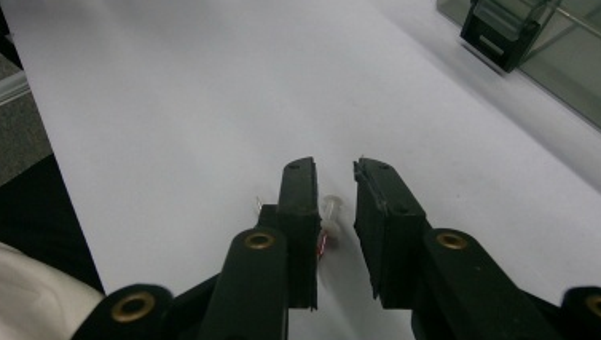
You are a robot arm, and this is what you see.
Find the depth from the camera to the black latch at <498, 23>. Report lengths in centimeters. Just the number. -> 12.7
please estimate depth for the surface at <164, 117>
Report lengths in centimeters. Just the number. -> 15.1
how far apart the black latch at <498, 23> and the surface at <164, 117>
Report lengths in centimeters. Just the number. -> 13.9
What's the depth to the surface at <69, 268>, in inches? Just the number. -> 8.1
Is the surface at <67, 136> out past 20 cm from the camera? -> No.
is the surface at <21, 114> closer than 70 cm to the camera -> No.
